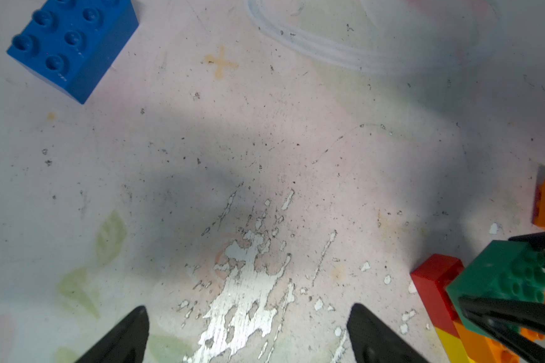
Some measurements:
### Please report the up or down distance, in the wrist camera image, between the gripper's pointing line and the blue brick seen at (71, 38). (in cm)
10.4cm up

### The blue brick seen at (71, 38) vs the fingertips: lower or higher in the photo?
higher

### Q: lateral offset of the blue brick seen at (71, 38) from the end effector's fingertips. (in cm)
9.9cm to the left

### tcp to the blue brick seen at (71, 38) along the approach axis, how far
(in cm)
7.8cm

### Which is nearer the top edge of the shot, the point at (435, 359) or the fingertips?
the fingertips

